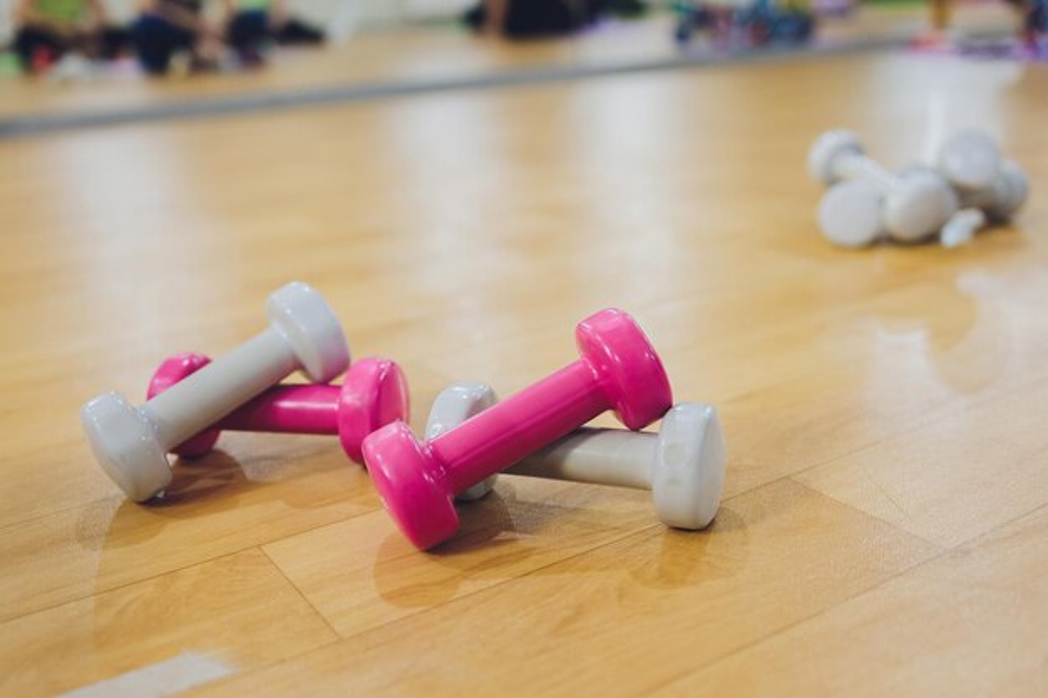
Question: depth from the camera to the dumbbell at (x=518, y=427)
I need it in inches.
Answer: 36.1 in

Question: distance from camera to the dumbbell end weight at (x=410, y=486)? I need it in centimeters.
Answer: 88.5 cm

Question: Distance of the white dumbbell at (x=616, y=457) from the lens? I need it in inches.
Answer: 36.4 in

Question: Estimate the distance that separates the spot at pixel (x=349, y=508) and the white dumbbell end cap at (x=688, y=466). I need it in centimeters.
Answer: 20.0 cm

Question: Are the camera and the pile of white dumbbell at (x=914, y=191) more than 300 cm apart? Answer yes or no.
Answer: No

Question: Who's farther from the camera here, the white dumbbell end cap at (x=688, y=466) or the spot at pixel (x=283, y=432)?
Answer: The spot at pixel (x=283, y=432)

